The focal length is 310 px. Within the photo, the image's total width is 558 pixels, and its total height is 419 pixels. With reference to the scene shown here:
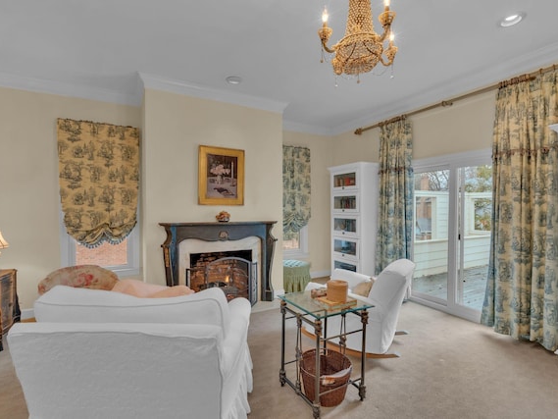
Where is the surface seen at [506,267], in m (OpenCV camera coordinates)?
(2.39, 0.61, 3.21)

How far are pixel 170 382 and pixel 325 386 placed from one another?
113cm

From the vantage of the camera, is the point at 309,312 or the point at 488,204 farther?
the point at 488,204

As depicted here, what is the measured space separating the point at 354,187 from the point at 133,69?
3330 mm

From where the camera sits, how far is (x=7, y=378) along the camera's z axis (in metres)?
2.46

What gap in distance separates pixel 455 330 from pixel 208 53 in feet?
13.0

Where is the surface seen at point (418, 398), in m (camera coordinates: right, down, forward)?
(1.00, 1.35, 2.19)

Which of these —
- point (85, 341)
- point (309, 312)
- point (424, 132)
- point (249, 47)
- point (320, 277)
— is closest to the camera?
point (85, 341)

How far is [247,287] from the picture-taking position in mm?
4214

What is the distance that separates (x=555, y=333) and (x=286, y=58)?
366 centimetres

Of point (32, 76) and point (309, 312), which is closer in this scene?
point (309, 312)

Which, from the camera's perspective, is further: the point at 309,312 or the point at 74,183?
the point at 74,183

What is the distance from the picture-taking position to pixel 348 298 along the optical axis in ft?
7.72

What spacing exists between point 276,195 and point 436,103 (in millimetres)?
2478

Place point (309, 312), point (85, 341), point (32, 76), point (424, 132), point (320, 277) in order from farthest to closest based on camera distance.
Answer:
point (320, 277)
point (424, 132)
point (32, 76)
point (309, 312)
point (85, 341)

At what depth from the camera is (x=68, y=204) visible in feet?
12.2

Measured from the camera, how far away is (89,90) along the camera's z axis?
12.8 ft

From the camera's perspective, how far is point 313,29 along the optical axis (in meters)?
2.70

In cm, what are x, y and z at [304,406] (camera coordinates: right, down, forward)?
(18, 136, 211)

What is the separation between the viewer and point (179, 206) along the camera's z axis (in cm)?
388

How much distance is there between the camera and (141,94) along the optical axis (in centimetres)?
390

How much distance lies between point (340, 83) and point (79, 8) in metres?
2.75

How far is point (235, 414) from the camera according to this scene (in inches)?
67.8
